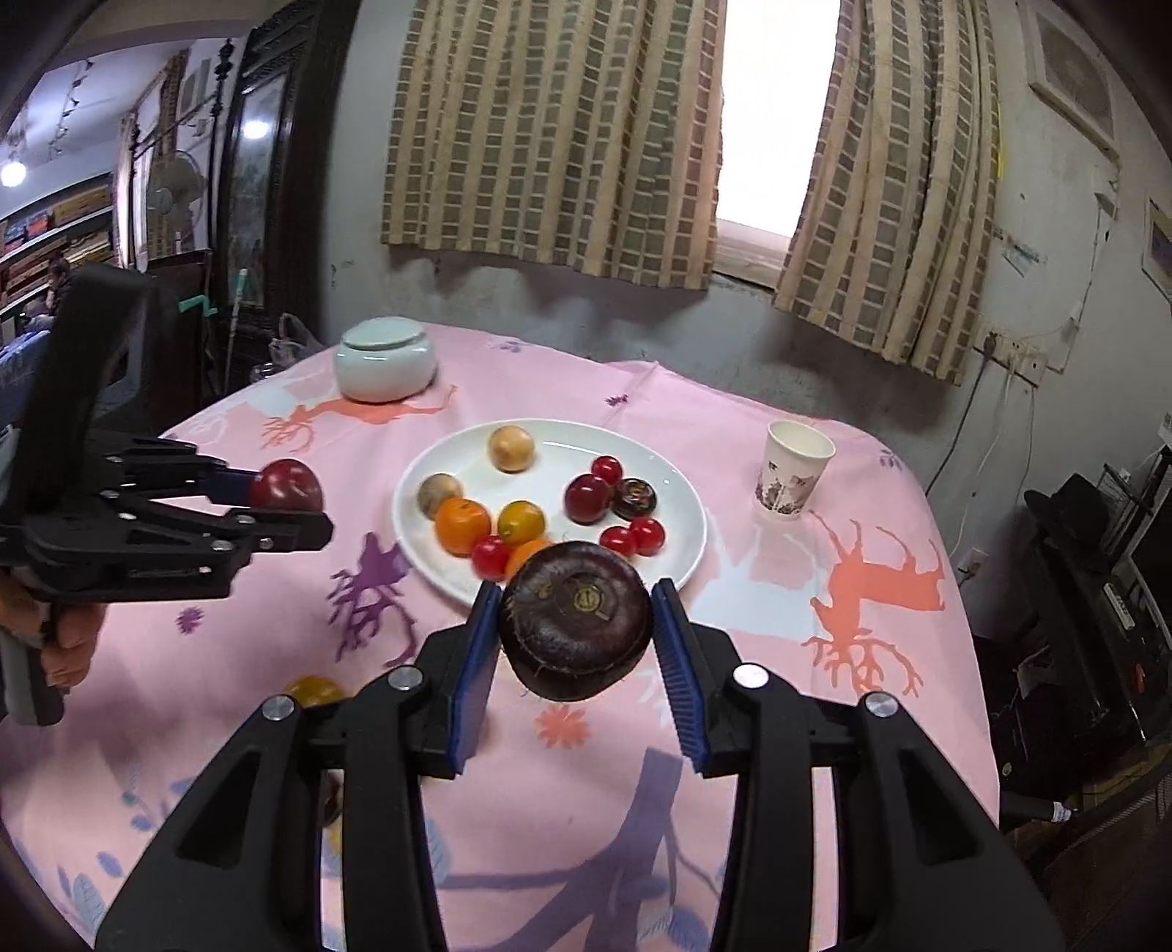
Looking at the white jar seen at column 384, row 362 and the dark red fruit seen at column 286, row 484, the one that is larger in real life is the white jar.
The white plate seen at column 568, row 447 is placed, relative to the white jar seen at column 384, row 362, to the right in this shot.
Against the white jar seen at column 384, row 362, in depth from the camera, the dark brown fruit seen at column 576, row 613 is closer.
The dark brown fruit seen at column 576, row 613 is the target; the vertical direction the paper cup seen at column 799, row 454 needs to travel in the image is down.
